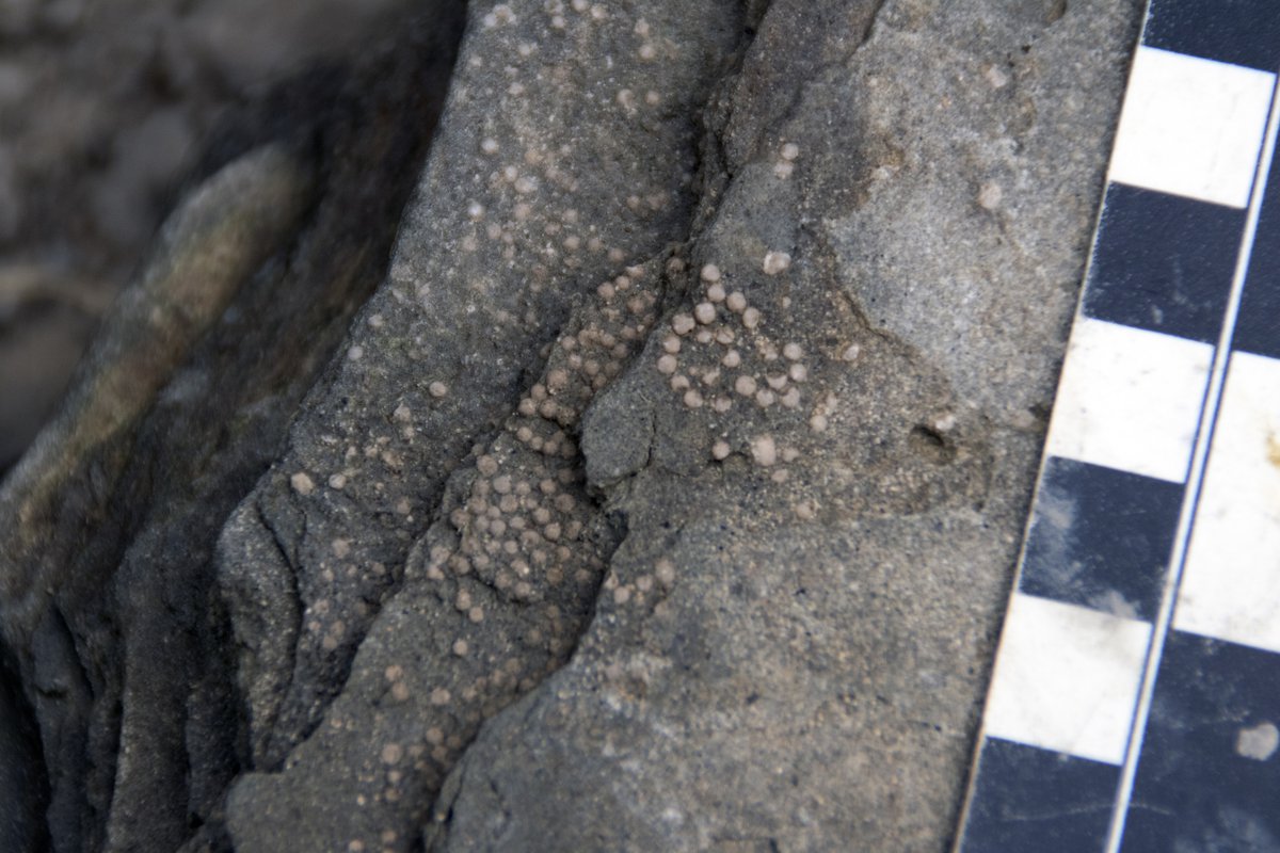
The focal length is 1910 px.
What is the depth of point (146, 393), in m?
0.151
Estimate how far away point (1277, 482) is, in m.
0.128
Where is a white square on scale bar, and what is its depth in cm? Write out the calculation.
Location: (1067, 678)
Endpoints: (1042, 598), (1093, 760)
Size in the image = sqrt((1093 - 1042)^2 + (760 - 598)^2) = 170 px
Actual size: about 1.1 cm
Distance = focal length * actual size / size in the image = 1910 * 1.1 / 170 = 12.4 cm
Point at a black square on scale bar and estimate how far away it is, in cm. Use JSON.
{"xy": [1100, 537], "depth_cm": 12.6}
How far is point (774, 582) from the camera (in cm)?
12.2
